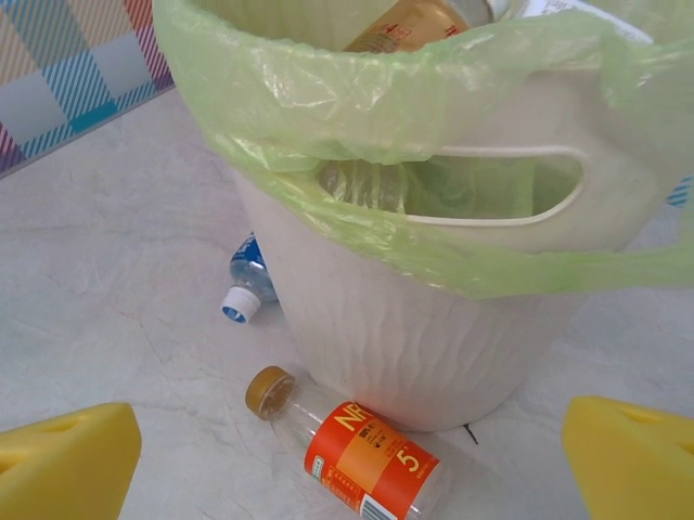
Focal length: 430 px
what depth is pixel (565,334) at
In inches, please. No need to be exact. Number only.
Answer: 15
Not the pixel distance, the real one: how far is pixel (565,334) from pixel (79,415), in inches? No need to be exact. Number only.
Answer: 16
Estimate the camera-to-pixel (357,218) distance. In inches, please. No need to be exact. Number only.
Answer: 6
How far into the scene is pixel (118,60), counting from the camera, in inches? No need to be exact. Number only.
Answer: 29
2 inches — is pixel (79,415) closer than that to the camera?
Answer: No
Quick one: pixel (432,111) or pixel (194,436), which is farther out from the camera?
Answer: pixel (194,436)
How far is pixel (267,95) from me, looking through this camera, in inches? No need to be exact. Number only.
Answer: 5
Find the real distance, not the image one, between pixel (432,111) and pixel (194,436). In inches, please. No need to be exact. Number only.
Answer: 13
